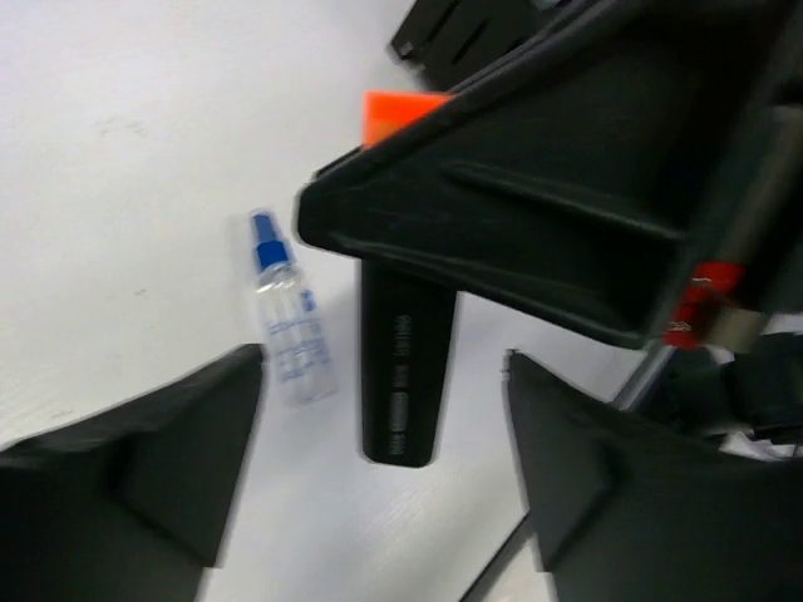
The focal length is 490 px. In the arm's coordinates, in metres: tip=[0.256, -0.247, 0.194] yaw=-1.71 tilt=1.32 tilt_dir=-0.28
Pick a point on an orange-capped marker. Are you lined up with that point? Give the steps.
Orange-capped marker: at (404, 376)
Where the gripper would land if lowered straight down: (381, 360)
Offset right in the picture ≈ 0.000 m
Offset up in the picture ≈ -0.008 m
Picture right, in the arm's axes = (cos(yaw), sin(yaw)) = (cos(-1.71), sin(-1.71)) = (-0.139, -0.990)
Picture up, in the arm's axes = (-sin(yaw), cos(yaw)) = (0.990, -0.139)
Move = offset right × picture right + offset up × picture up = 0.000 × (-0.139, -0.990) + (-0.008) × (0.990, -0.139) = (-0.008, 0.001) m
New position = tip + move = (0.256, -0.247) + (-0.008, 0.001) = (0.248, -0.246) m
Distance to move = √((-0.008)² + 0.001²) = 0.008 m
Lined up (within 0.02 m)? 0.008 < 0.02, so yes
